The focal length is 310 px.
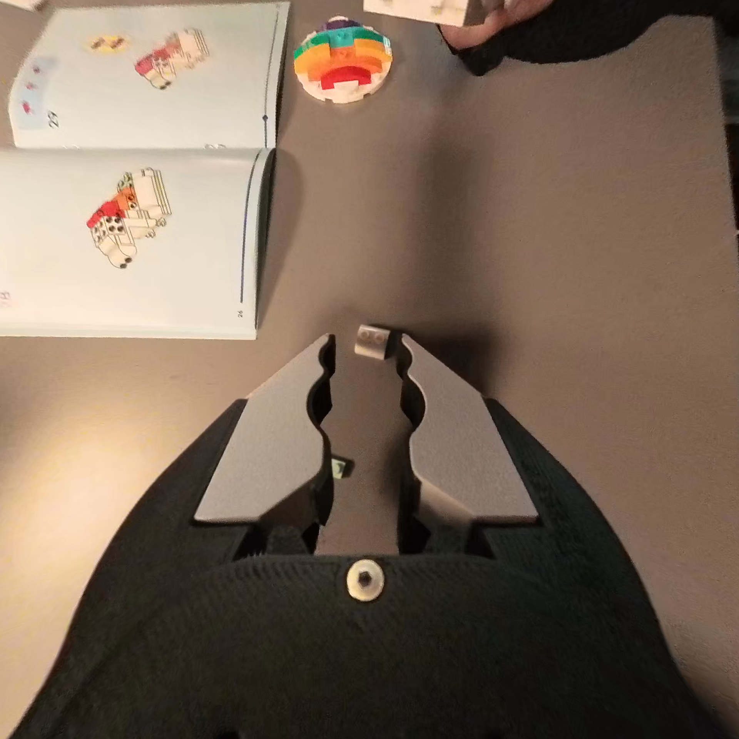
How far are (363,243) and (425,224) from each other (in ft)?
0.12

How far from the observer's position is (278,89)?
20.6 cm

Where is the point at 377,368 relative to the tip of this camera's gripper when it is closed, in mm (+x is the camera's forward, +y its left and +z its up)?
(13, -4, -14)

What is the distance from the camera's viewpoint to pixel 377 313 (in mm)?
171

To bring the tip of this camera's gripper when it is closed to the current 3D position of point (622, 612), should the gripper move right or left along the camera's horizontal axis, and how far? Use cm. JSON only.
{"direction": "right", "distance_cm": 4.1}

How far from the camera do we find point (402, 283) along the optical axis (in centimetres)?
17.4

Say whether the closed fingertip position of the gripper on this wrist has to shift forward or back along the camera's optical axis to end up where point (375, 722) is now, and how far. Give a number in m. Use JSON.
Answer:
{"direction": "back", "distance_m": 0.115}

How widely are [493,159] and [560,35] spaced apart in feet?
0.31

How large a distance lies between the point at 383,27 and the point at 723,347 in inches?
11.35

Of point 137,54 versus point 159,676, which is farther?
point 137,54

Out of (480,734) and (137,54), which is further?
(137,54)

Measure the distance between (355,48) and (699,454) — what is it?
299mm

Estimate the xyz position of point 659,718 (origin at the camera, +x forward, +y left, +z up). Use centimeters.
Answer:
(3.8, -3.6, -4.3)

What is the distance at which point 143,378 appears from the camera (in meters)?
0.17

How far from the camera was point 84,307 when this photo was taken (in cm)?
17.2

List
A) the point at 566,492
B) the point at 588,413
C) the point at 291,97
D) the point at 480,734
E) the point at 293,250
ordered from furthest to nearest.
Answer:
the point at 291,97, the point at 293,250, the point at 588,413, the point at 566,492, the point at 480,734

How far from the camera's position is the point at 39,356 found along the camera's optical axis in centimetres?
17.3

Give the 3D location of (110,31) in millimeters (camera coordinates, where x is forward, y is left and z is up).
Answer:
(216, 180, 236)

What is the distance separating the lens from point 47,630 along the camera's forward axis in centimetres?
14.4

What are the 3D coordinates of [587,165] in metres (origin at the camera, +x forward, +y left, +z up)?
(0.186, -0.131, 0.122)

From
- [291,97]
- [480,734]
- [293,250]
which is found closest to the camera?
[480,734]

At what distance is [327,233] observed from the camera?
18.3cm

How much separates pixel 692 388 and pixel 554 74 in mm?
210

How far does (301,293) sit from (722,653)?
254 mm

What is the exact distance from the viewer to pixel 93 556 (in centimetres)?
15.0

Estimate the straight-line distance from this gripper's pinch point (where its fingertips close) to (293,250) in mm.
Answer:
76

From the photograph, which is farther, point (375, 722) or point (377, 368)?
point (377, 368)
